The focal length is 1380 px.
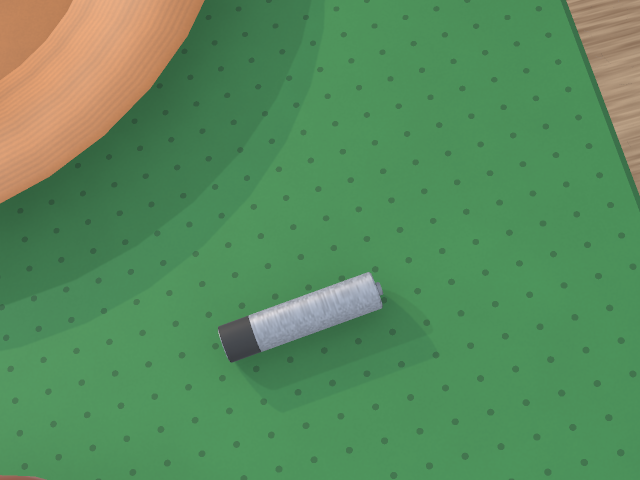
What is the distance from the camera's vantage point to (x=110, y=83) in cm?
40.1

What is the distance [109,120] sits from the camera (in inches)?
15.45

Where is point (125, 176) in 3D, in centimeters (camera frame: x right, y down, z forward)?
(-5.7, -1.9, 40.5)

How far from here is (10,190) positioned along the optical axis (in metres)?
0.39

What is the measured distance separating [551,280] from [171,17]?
134 mm

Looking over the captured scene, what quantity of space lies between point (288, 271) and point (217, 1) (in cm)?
9.4

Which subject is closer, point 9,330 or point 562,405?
point 562,405

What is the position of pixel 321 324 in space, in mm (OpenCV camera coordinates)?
(0, 23, 370)

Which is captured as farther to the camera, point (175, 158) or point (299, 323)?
point (175, 158)

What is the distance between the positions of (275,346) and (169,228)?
0.05 meters

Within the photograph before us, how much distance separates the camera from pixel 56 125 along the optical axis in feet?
1.31

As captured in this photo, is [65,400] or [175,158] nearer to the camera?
[65,400]

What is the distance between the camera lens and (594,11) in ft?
3.81

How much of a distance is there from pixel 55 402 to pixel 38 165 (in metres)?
0.07

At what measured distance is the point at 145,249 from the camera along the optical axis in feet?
1.29

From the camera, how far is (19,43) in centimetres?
42.5

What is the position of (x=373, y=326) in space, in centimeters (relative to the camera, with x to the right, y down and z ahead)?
(1.5, 2.3, 37.6)

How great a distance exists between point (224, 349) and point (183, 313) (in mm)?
22

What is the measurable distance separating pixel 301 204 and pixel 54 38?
96 millimetres

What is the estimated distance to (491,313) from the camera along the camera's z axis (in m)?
0.37

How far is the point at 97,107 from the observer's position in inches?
15.63
